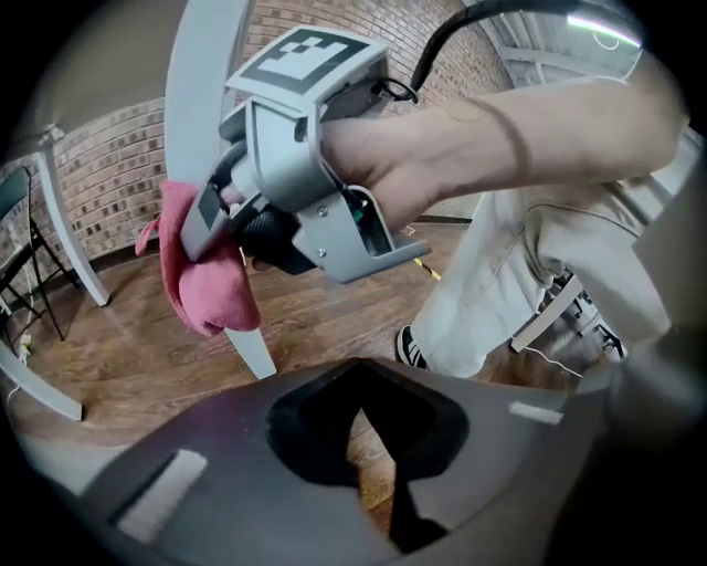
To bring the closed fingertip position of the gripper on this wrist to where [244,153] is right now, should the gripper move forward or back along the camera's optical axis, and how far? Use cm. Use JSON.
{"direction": "back", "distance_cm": 2.6}

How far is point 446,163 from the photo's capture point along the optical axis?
0.095 meters

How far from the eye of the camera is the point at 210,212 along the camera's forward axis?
95mm

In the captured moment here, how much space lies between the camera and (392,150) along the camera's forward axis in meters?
0.093

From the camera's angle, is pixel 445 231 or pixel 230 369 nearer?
pixel 230 369

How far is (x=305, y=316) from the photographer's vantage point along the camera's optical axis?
539mm

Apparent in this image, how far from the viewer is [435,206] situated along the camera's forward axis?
5.465ft

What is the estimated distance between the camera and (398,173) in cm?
10.0

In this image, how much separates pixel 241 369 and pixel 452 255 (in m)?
1.401

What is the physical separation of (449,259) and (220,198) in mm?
1288

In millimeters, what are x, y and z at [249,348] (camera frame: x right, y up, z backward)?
(-218, -144, -289)

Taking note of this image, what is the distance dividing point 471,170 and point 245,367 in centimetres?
56.7

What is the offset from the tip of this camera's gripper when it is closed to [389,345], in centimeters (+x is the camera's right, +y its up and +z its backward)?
(9.8, -16.9, -40.7)

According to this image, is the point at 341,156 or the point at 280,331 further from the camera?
the point at 280,331

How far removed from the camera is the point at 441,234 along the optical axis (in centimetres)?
152.4

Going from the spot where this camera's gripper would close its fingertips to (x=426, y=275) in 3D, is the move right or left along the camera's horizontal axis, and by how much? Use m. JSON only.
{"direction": "right", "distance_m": 0.382}

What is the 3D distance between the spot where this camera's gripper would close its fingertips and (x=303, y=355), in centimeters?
40.0

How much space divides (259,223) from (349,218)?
70 mm

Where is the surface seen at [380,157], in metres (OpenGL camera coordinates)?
(0.016, 0.079, -0.095)

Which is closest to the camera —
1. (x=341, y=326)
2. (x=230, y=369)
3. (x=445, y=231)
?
(x=230, y=369)

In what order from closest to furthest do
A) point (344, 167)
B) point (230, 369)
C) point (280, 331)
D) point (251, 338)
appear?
1. point (344, 167)
2. point (251, 338)
3. point (230, 369)
4. point (280, 331)

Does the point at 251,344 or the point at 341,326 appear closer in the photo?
the point at 251,344

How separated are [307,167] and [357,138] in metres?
0.042

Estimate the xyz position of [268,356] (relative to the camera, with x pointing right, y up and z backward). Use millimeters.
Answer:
(-198, -178, -330)

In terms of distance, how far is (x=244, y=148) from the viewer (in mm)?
82

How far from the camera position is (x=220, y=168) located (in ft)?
0.278

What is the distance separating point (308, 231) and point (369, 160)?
2.42 inches
